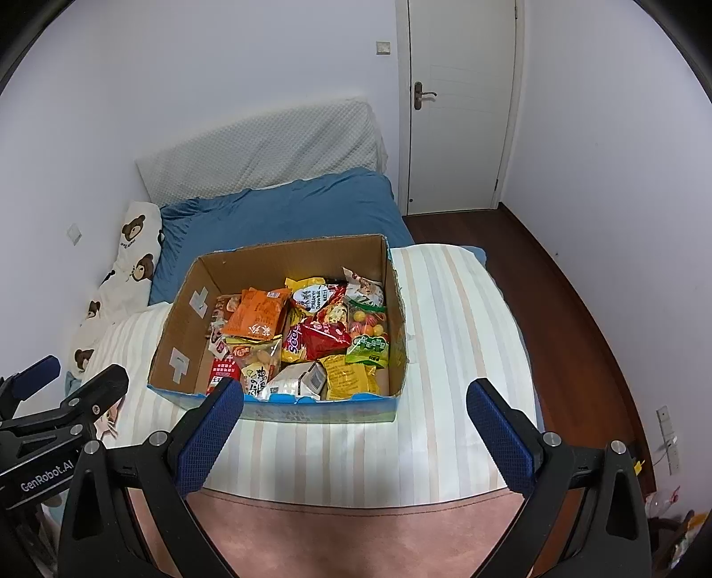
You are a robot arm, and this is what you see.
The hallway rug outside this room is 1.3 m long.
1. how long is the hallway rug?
The hallway rug is 1.3 m long.
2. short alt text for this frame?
Box of packaged snacks in a bedroom
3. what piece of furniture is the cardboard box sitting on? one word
bed
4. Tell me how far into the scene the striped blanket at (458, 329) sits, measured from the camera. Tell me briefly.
414 millimeters, roughly.
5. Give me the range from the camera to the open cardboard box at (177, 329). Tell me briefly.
Somewhere near 366 millimeters.
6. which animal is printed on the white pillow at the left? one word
bear
